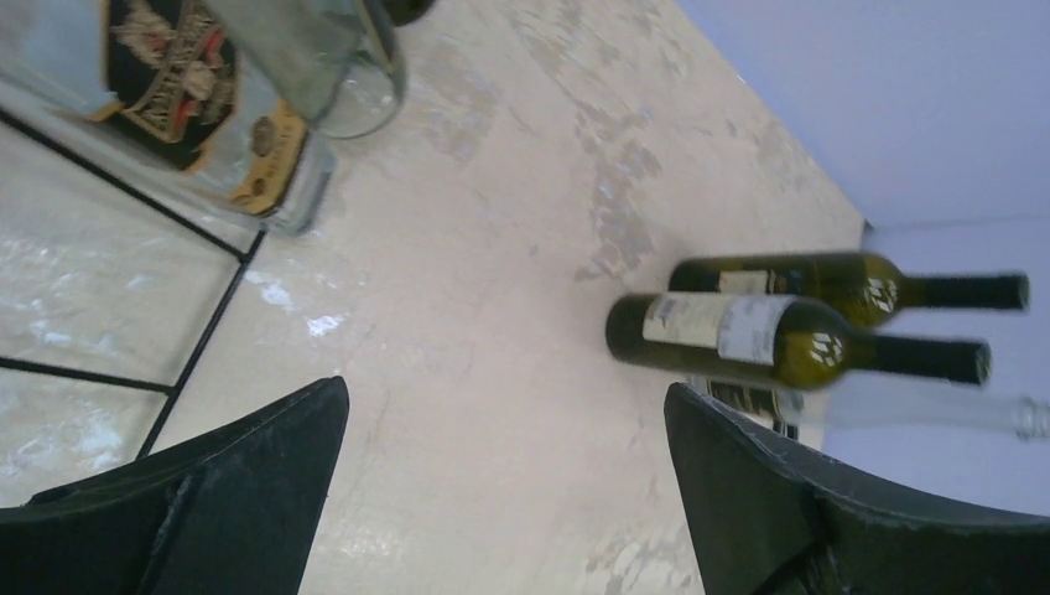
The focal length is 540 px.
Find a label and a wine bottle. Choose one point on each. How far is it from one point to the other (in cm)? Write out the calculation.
Label: pixel (749, 325), depth ≈ 40.8 cm
Wine bottle: pixel (935, 403), depth ≈ 44.4 cm
Gap in the image plane ≈ 18.5 cm
Depth gap = 44.4 - 40.8 = 3.6 cm
Total distance = √(gap in the image plane² + depth gap²) = √(18.5² + 3.6²) = 18.8 cm
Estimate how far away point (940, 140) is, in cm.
68.6
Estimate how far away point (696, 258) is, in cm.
59.0
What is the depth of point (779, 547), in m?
0.081
